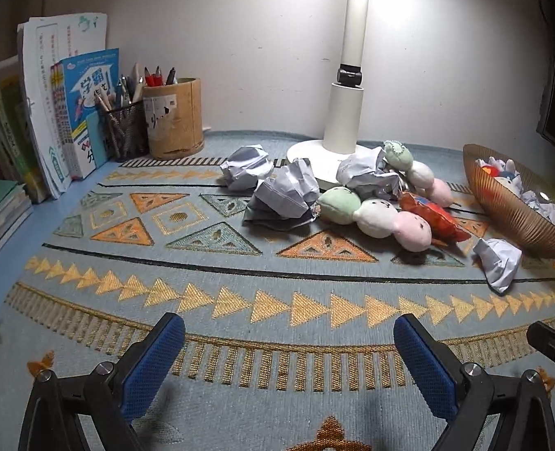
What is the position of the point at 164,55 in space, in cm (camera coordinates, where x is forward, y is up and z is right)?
(33.5, 30.2, -20.0)

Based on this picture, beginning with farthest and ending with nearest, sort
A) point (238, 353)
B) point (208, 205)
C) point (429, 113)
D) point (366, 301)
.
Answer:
point (429, 113) > point (208, 205) > point (366, 301) > point (238, 353)

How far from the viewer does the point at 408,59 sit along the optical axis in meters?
0.305

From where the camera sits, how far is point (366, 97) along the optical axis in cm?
36.0

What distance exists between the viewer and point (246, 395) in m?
0.115

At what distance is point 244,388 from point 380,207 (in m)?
0.179

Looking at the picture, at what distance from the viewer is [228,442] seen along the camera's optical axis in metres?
0.092

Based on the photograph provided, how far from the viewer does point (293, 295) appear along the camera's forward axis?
0.568 feet

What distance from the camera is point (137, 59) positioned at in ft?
1.097

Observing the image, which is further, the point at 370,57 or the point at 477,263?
the point at 370,57

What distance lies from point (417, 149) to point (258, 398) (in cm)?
45.5

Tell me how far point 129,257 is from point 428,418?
258mm

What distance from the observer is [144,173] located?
1.067 ft

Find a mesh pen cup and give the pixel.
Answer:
[124, 129]

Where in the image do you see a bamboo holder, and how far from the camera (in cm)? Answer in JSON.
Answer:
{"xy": [173, 118], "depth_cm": 32.2}

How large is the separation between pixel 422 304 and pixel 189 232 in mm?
210

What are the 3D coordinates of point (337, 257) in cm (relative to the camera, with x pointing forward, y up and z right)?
(20.6, -2.6, 5.0)

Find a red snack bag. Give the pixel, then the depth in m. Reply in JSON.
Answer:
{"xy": [433, 215], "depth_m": 0.207}

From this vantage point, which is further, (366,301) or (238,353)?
(366,301)

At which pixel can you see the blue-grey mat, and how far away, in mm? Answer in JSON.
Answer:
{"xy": [249, 280], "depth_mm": 183}

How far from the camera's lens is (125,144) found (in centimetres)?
35.9
